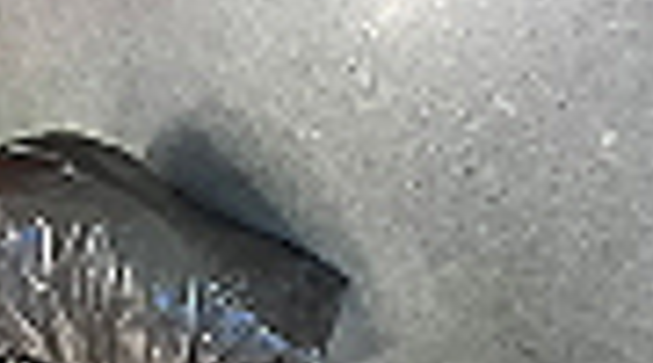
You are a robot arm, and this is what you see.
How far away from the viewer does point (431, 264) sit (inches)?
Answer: 20 inches
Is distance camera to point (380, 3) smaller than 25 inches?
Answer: yep
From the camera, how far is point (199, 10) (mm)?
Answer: 594 millimetres
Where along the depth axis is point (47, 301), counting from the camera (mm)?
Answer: 533 millimetres
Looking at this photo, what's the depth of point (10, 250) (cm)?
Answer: 53 centimetres
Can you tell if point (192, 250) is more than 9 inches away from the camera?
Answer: yep
